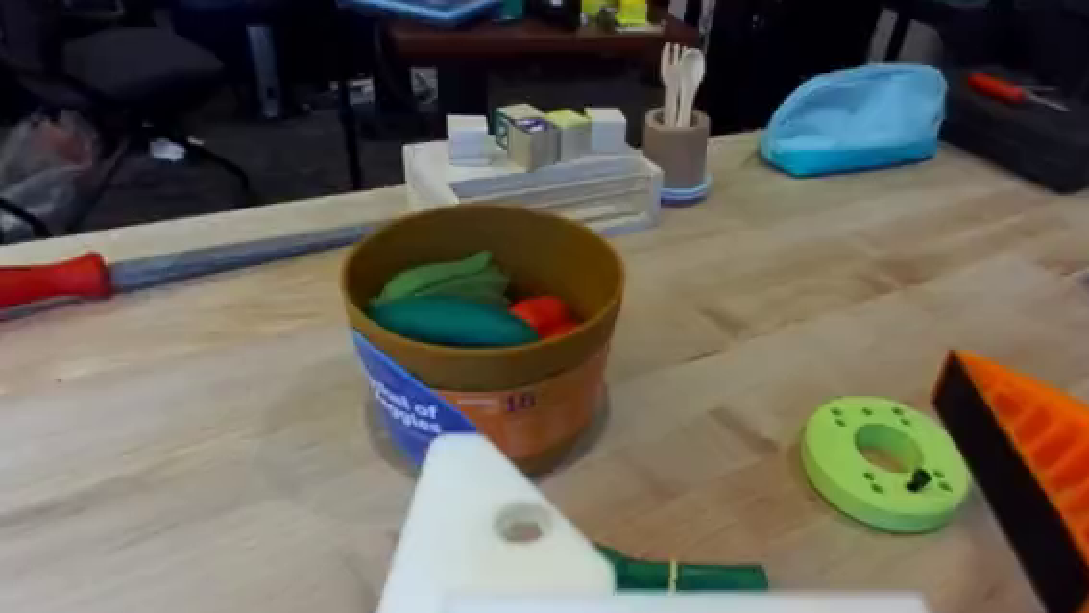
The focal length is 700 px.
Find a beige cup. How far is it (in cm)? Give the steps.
Position in the image: (677, 147)
Endpoints: (645, 147), (706, 150)
Size in pixels = √((706 - 645)² + (150 - 147)²) = 61 px
Actual size ≈ 5.5 cm
Distance from the camera = focal length · actual size / size in pixels = 700 · 5.5 / 61 = 63.1 cm
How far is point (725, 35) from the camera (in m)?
2.42
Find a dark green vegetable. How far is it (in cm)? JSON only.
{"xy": [454, 321], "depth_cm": 31.3}
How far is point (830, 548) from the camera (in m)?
0.35
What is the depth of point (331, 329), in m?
0.45
